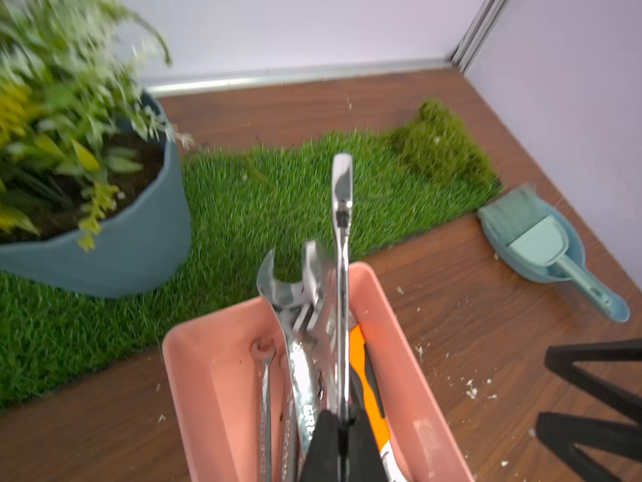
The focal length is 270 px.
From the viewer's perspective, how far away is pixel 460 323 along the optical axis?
0.310m

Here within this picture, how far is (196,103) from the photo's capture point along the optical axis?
0.382 m

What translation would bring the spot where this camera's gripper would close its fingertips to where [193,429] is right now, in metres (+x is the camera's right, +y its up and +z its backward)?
(-0.084, -0.052, -0.072)

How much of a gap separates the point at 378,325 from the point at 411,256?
13.8cm

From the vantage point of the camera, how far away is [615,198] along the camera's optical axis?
42.2 cm

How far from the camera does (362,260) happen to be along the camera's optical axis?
0.322 meters

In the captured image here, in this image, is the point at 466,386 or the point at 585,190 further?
the point at 585,190

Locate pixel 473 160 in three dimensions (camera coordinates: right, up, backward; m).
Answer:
(0.213, 0.104, -0.366)

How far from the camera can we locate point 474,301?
32.8 centimetres

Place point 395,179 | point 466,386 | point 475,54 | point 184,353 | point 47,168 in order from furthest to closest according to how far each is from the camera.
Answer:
point 475,54
point 395,179
point 466,386
point 184,353
point 47,168

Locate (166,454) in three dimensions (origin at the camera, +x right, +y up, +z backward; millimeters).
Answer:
(-120, -156, -212)

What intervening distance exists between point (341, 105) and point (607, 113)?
0.442m

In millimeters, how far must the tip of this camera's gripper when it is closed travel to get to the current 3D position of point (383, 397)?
186

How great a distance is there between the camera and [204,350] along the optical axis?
21.9 cm

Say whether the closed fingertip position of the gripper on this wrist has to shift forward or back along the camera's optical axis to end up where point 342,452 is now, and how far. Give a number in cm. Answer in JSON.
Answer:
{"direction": "back", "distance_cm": 2.1}

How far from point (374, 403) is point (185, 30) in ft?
1.538

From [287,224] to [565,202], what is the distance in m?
0.510

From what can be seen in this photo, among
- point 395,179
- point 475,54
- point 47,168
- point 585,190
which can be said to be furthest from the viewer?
point 475,54

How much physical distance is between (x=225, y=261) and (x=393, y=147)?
0.258 m

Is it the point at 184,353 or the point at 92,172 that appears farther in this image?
the point at 184,353

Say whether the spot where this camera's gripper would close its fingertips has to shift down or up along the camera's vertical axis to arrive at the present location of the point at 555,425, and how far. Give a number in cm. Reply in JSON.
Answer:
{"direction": "down", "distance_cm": 3.1}

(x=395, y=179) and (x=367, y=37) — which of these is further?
(x=367, y=37)

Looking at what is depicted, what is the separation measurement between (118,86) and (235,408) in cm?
22.6

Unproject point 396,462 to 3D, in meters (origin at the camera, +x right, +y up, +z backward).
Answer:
(0.069, -0.187, -0.229)

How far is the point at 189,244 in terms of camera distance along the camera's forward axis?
0.855 ft

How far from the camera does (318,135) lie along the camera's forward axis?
395 millimetres

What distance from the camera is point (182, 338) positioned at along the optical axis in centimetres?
18.3
